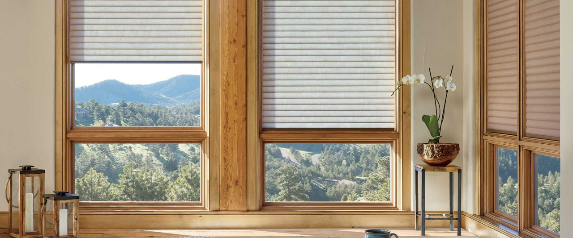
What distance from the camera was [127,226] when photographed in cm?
369

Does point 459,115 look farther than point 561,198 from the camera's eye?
Yes

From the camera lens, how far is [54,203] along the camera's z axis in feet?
9.84

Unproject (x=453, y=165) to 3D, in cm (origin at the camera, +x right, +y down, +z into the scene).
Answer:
(126, 36, 346)

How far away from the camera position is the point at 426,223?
372 centimetres

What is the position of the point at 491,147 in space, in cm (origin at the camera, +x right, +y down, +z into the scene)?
(154, 21, 344)

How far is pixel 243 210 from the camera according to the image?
371cm

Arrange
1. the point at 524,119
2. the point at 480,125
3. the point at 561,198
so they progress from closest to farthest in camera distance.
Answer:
1. the point at 561,198
2. the point at 524,119
3. the point at 480,125

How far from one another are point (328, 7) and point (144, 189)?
2.15 meters

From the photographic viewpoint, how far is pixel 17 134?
3.61 m

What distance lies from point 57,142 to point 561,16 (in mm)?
3574

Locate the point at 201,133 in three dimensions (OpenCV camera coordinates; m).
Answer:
(-0.69, 0.12, 3.73)

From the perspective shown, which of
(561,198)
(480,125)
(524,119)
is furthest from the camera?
(480,125)

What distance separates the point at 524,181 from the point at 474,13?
139 centimetres

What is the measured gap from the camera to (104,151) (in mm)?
3785

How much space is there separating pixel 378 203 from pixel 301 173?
69 cm

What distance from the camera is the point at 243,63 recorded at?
366cm

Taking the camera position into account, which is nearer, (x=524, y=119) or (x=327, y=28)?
(x=524, y=119)

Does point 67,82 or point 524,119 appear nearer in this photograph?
point 524,119

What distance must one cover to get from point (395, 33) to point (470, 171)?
1.26 m

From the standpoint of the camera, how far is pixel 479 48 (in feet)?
11.5

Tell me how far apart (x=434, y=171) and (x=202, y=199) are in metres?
1.87

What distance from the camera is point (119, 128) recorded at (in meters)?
3.78
